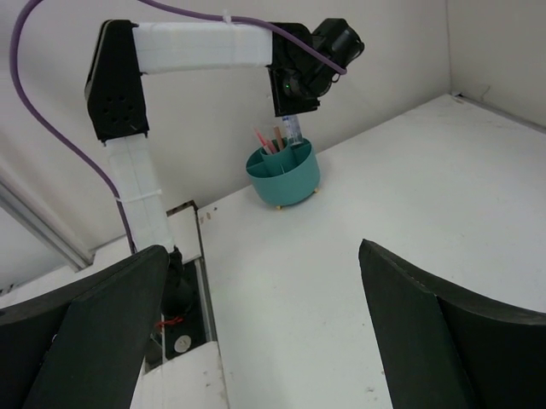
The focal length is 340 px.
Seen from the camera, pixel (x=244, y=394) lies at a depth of 18.0 in.
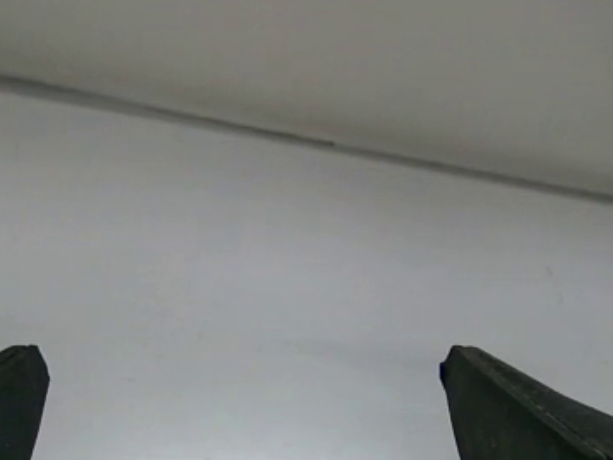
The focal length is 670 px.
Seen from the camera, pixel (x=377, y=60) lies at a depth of 25.8 in.
